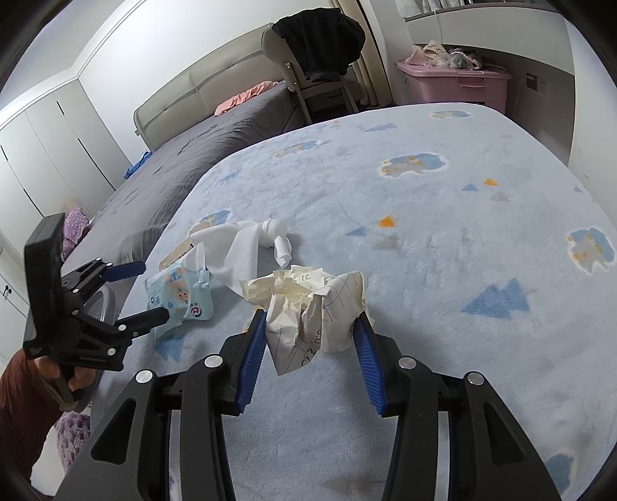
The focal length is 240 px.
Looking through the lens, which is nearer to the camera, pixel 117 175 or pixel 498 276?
pixel 498 276

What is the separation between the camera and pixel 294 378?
0.150 m

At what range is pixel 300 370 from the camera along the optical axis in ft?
0.501

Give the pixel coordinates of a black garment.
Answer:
(316,42)

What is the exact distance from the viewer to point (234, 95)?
171.0 cm

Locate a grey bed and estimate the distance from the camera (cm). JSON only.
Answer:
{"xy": [193, 154], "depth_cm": 63.6}

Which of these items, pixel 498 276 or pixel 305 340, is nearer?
pixel 305 340

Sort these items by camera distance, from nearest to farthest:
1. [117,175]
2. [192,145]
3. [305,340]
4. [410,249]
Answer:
1. [305,340]
2. [410,249]
3. [192,145]
4. [117,175]

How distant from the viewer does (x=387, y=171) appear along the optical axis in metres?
0.263

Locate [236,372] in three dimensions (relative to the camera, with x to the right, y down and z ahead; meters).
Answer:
(-0.025, 0.037, 0.072)

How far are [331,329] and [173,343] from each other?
0.190 metres

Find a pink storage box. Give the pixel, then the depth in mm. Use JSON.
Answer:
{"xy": [454, 84], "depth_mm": 633}

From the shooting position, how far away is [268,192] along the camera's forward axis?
1.074 ft

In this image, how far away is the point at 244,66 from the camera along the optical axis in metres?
1.505

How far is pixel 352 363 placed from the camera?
0.470 ft

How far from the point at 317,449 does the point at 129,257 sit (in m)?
0.508

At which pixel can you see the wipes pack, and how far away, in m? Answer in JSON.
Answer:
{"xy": [181, 293], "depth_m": 0.205}

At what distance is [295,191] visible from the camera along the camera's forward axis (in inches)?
11.87

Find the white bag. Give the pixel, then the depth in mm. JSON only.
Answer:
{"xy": [242, 247], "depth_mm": 221}

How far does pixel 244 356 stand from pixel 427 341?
114mm

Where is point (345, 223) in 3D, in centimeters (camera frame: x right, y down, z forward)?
(3.5, -3.9, 22.9)

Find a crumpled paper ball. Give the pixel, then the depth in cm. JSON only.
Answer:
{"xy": [308, 304], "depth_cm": 11.0}

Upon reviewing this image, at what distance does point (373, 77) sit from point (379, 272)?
6.493ft
